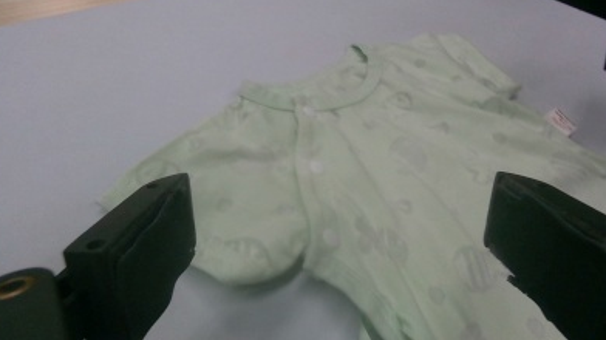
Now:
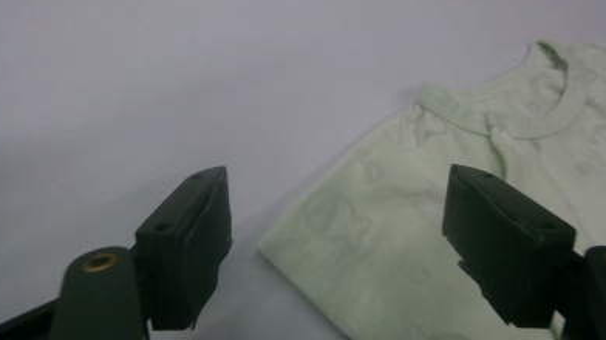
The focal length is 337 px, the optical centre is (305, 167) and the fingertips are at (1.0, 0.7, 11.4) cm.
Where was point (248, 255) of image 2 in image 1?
[86, 206]
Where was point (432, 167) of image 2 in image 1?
[245, 136]
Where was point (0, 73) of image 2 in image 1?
out of view
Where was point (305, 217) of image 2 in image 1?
[136, 178]
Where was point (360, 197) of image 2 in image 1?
[185, 161]
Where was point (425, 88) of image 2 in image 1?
[244, 83]
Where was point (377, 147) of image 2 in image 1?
[205, 128]
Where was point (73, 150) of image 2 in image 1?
out of view
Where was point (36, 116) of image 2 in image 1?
out of view
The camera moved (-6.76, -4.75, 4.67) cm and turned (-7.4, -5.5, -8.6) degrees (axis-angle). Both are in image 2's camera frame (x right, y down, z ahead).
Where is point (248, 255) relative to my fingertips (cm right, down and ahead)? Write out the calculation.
Match in image 1: (86, 206)
Lens distortion: small
Without the rotation = (86, 206) rotated by (7.4, 5.5, 8.6) degrees = (129, 133)
Disparity in y = 133 − 255 = -122 px
Pixels from centre = 133 − 167 = -34 px
Depth = (focal length × move down − pixels from centre × move ahead) / disparity = (337 × (-4.75) − (-34) × 4.67) / (-122) = (-1600.75 − (-158.78)) / (-122) = -1441.97 / (-122) = 11.8 cm
Right of the camera = (x − centre x) × depth / focal length = (248 − 305) × 11.8 / 337 = -2.0 cm
Down from the camera = (y − centre y) × depth / focal length = (255 − 167) × 11.8 / 337 = 3.1 cm
From the fingertips = (right, down, depth) − fingertips = (-2.0, 3.1, 11.8) − (1.0, 0.7, 11.4) = (-3.0, 2.4, 0.4) cm
Would the fingertips close on that exact spot? no
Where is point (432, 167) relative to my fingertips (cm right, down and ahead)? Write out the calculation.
Match in image 1: (245, 136)
Lens distortion: small
Without the rotation = (245, 136) rotated by (7.4, 5.5, 8.6) degrees = (286, 86)
Disparity in x = 286 − 432 = -146 px
Pixels from centre = 286 − 305 = -19 px
Depth = (focal length × move right − pixels from centre × move ahead) / disparity = (337 × (-6.76) − (-19) × 4.67) / (-146) = (-2278.12 − (-88.73)) / (-146) = -2189.39 / (-146) = 15.0 cm
Right of the camera = (x − centre x) × depth / focal length = (432 − 305) × 15.0 / 337 = 5.7 cm
Down from the camera = (y − centre y) × depth / focal length = (167 − 167) × 15.0 / 337 = 0.0 cm
From the fingertips = (right, down, depth) − fingertips = (5.7, 0.0, 15.0) − (1.0, 0.7, 11.4) = (4.7, -0.7, 3.6) cm
Would the fingertips close on that exact spot? no
